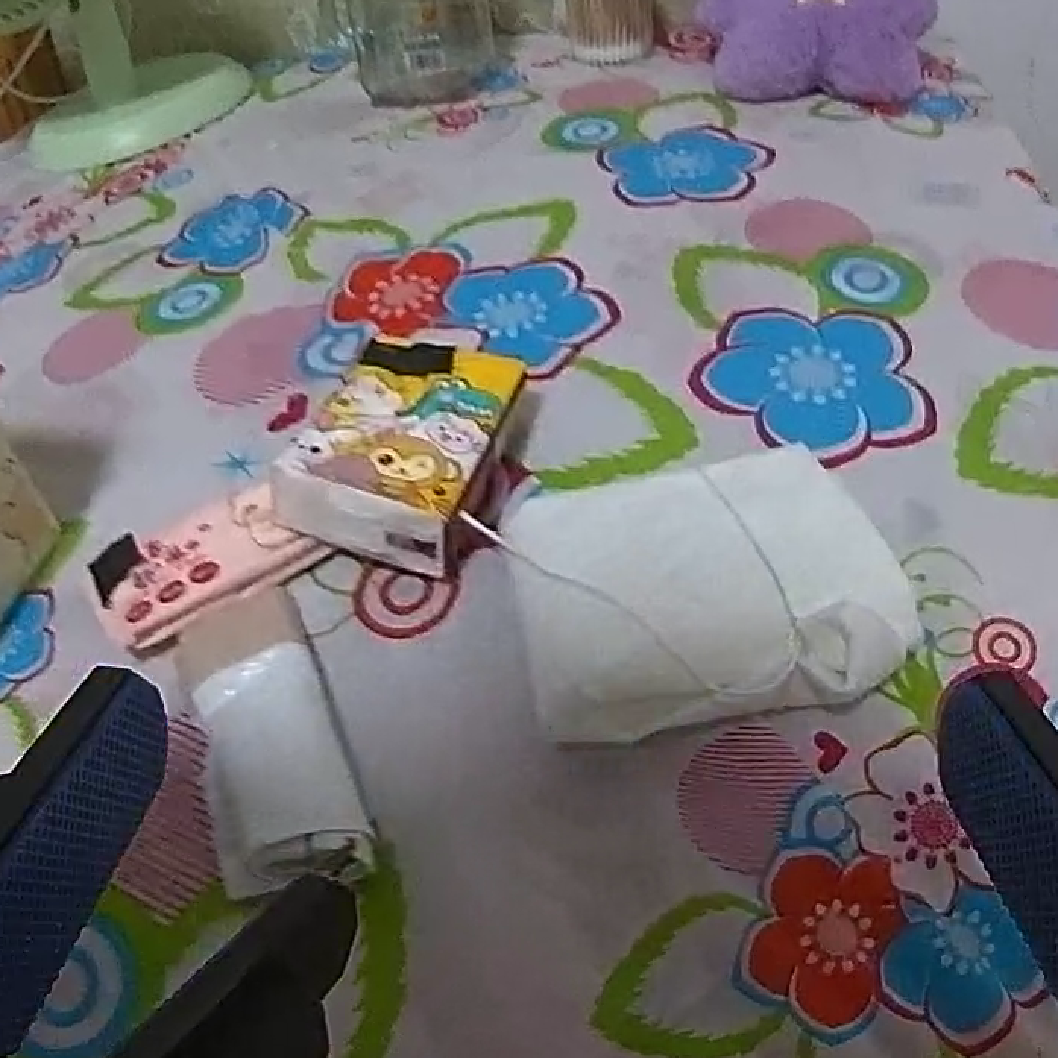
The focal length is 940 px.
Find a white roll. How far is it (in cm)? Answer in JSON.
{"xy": [278, 762], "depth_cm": 19.2}
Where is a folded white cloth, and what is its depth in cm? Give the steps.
Position in the image: (703, 603)
Edge pixels: (519, 632), (898, 560)
Apparent span = √((898 − 519)² + (632 − 560)²) = 386 px
Actual span ≈ 8.9 cm
Depth = focal length × actual span / apparent span = 940 × 8.9 / 386 = 21.7 cm
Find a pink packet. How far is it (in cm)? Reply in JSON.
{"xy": [179, 573], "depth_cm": 24.2}
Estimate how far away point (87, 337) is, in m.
0.372
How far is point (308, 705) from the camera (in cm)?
20.6
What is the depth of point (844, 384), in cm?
29.3
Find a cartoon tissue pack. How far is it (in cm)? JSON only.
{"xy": [399, 459], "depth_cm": 24.0}
